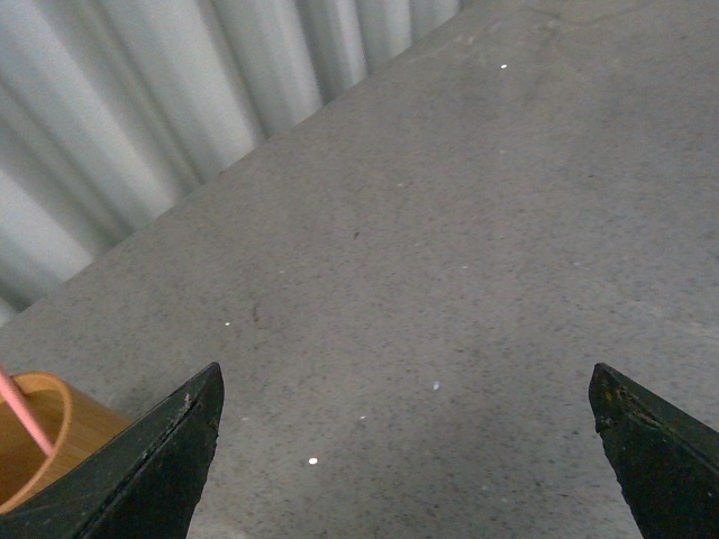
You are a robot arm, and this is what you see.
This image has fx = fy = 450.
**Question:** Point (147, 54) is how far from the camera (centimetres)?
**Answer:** It's roughly 50.6 centimetres from the lens.

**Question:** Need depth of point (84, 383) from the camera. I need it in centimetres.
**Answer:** 40.5 centimetres, roughly.

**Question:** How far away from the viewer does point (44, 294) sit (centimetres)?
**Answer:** I'd say 52.5 centimetres.

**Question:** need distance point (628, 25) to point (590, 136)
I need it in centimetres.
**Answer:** Best guess: 26.6 centimetres.

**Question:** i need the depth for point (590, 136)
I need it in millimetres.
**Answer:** 492 millimetres, roughly.

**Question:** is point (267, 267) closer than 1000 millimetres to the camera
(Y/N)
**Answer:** Y

